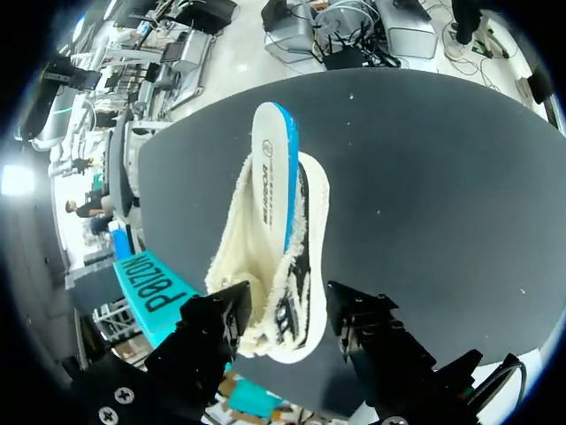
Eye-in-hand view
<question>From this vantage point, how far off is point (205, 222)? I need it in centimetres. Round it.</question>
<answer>Approximately 29 cm</answer>
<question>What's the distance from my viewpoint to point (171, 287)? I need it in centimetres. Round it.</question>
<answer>Approximately 36 cm</answer>
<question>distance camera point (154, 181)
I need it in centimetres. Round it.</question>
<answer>Approximately 39 cm</answer>
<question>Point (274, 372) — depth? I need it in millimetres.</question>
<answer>Approximately 299 mm</answer>
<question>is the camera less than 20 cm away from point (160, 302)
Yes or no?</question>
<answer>No</answer>
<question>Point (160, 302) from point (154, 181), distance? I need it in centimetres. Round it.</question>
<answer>Approximately 30 cm</answer>
